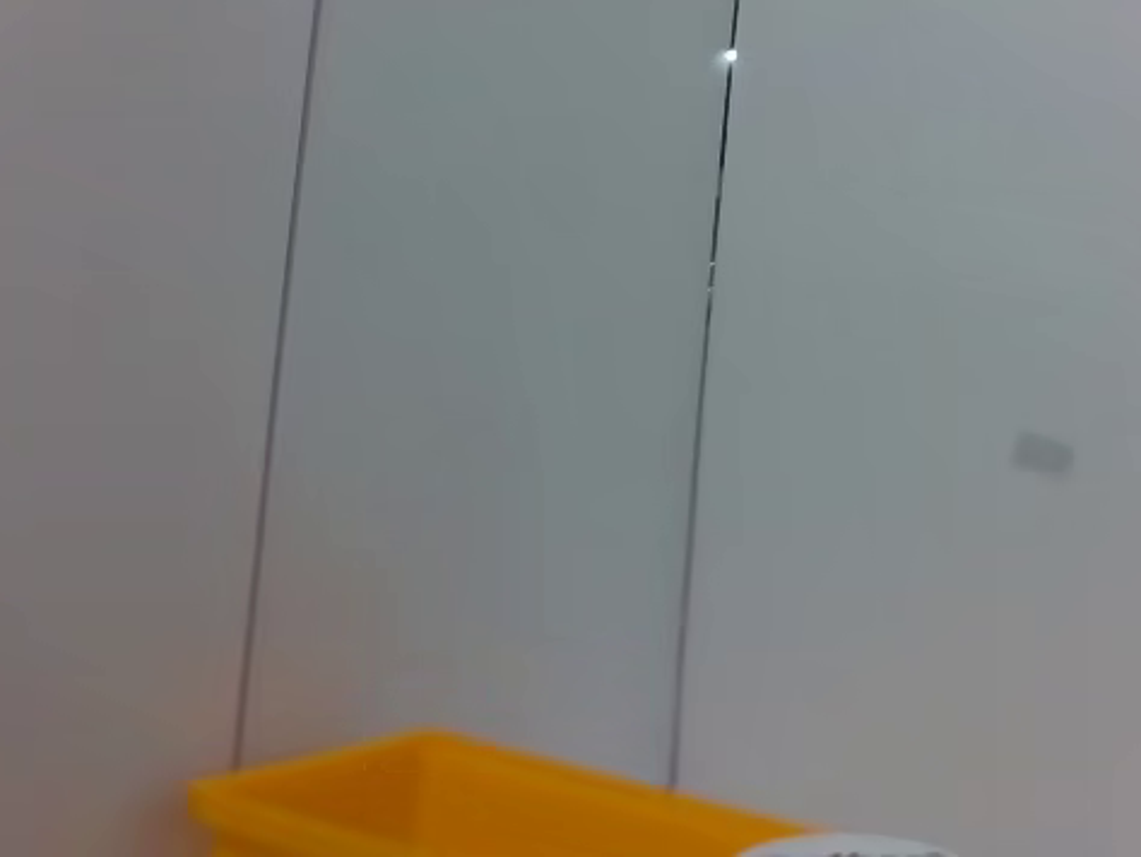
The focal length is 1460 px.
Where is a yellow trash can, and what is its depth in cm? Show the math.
Location: (448, 785)
Edges: (188, 794), (687, 794)
Size in the image = 687 - 188 = 499 px
True size: about 18.5 cm
Depth = focal length * true size / size in the image = 1460 * 18.5 / 499 = 54.1 cm
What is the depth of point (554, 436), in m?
0.740
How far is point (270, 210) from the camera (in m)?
0.553
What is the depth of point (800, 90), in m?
0.861
